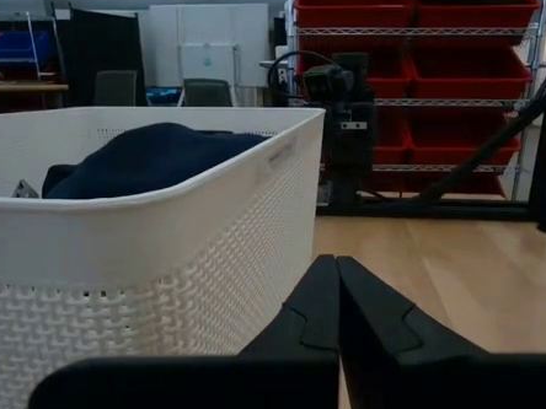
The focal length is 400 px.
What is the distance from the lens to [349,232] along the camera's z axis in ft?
2.162

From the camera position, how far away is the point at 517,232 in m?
0.638

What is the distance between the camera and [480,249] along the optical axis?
57.8cm

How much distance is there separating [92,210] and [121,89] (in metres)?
3.248

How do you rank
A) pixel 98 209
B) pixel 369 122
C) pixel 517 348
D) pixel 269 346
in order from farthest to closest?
pixel 369 122 > pixel 517 348 > pixel 98 209 > pixel 269 346

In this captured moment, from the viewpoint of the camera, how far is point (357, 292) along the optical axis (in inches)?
3.24

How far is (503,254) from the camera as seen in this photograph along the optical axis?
0.557m

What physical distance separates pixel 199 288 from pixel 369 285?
92mm

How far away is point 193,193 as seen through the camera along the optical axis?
0.144m

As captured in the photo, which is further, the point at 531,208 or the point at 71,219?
the point at 531,208

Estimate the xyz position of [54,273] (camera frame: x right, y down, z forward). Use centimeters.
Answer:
(-7.2, 2.3, 13.8)

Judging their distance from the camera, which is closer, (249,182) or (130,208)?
(130,208)

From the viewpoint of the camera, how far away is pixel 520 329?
392 millimetres

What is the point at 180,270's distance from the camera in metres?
0.146

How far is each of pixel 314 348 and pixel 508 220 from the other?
757mm

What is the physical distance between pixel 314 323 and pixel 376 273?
478 millimetres

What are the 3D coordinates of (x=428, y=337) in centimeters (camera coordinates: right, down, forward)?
(2.5, 2.1, 6.2)

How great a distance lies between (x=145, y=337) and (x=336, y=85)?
1.691 ft

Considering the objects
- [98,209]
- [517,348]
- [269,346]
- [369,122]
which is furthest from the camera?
[369,122]

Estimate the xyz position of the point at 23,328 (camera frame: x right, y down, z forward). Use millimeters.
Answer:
(-89, 45, 149)

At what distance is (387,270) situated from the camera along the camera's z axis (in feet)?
1.718

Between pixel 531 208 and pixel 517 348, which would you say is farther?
pixel 531 208

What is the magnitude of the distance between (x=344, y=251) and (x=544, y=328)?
0.272 m
